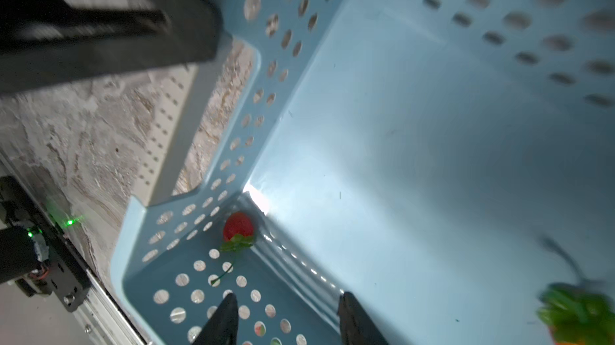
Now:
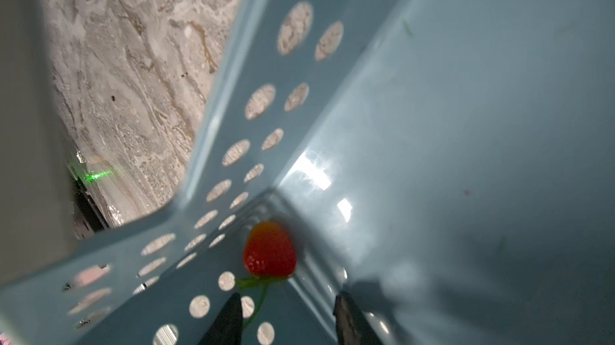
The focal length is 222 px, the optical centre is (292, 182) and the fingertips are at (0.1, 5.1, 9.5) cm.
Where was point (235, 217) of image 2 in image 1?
[219, 209]
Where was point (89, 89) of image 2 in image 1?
[91, 145]
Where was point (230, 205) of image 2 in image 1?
[218, 197]
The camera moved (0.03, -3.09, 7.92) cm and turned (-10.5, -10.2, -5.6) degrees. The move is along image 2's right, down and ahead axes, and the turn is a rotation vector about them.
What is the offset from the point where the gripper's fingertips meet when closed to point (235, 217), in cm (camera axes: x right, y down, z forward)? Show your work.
Same point in image 1: (219, 209)
Lens distortion: small
Corrected for the turn = (219, 209) rotated by (10.5, 10.2, 5.6) degrees = (261, 163)
Shift in y = 163 - 217 = -54 px
Pixels from centre = 163 - 182 = -19 px
Depth = (focal length * move down - pixels from centre * move ahead) / shift = (222 * (-3.09) - (-19) * 7.92) / (-54) = (-685.98 - (-150.48)) / (-54) = -535.5 / (-54) = 9.9 cm
Right of the camera = (x - centre x) * depth / focal length = (235 - 292) * 9.9 / 222 = -2.5 cm
Down from the camera = (y - centre y) * depth / focal length = (217 - 182) * 9.9 / 222 = 1.6 cm
Offset = (right, down, depth) - fingertips = (-2.5, 1.6, 9.9) - (0.1, 5.1, 9.5) = (-2.6, -3.5, 0.4) cm
Between the fingers? no
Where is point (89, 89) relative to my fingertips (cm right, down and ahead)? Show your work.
Same point in image 1: (91, 145)
Lens distortion: small
Corrected for the turn = (91, 145) rotated by (10.5, 10.2, 5.6) degrees = (151, 93)
Shift in x = 151 - 89 = 62 px
Pixels from centre = 151 - 292 = -141 px
Depth = (focal length * move right - pixels from centre * move ahead) / shift = (222 * 0.03 - (-141) * 7.92) / 62 = (6.66 - (-1116.72)) / 62 = 1123.38 / 62 = 18.1 cm
Right of the camera ~ -16.5 cm
Down from the camera ~ -7.1 cm
Offset = (right, down, depth) - fingertips = (-16.5, -7.1, 18.1) - (0.1, 5.1, 9.5) = (-16.6, -12.2, 8.6) cm
Between the fingers? no
